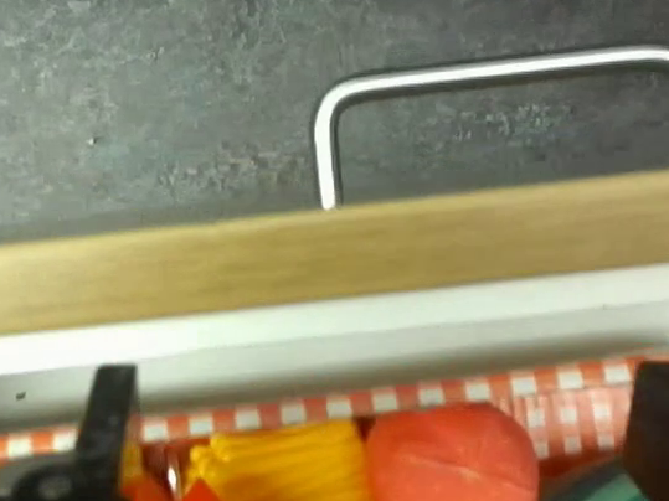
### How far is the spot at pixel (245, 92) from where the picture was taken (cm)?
about 98.6 centimetres

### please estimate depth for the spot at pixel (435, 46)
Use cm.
about 101.3 centimetres

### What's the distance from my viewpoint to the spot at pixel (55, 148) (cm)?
about 96.1 centimetres

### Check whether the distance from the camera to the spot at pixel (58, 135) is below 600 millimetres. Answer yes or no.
no

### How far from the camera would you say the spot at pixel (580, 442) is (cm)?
about 29.6 centimetres

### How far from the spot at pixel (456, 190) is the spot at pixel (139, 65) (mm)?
about 371 millimetres

